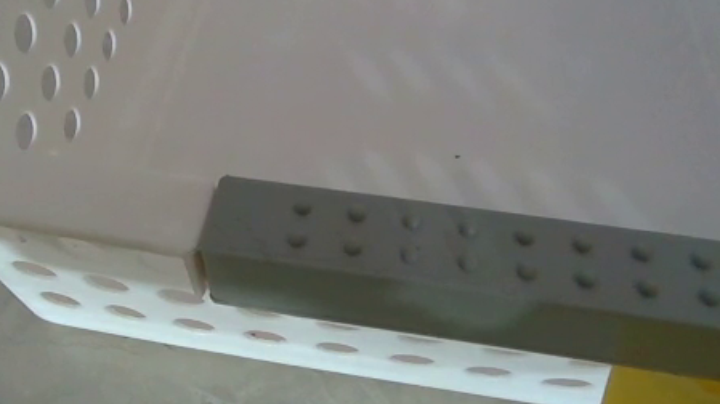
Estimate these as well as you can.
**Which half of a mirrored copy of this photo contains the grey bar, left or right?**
left

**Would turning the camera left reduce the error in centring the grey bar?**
no

